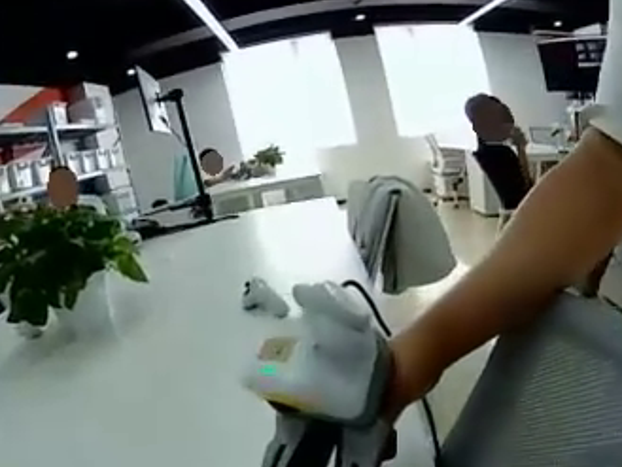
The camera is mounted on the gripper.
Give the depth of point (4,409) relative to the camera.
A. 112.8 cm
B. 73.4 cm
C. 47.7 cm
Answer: C
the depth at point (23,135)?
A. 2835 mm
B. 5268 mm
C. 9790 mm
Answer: A
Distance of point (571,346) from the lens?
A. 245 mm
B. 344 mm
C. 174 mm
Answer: A
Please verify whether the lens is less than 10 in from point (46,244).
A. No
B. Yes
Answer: A
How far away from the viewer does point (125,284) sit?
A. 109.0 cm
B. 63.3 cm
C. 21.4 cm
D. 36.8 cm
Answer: A
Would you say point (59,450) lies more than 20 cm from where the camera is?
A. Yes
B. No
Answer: A
